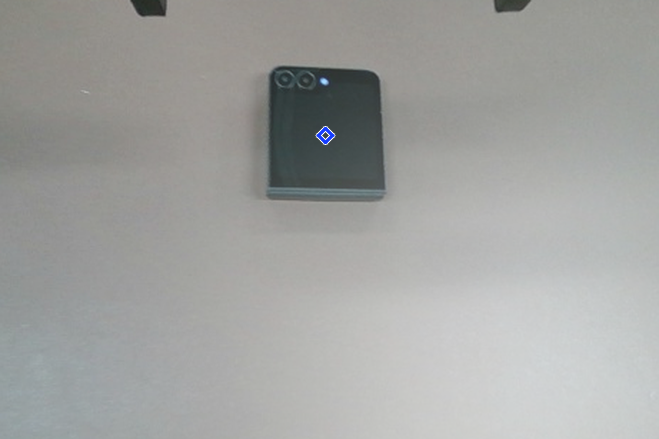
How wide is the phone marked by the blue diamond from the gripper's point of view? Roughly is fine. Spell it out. sixty-nine millimetres
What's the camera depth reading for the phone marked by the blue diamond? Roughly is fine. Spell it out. three hundred thirty-five millimetres
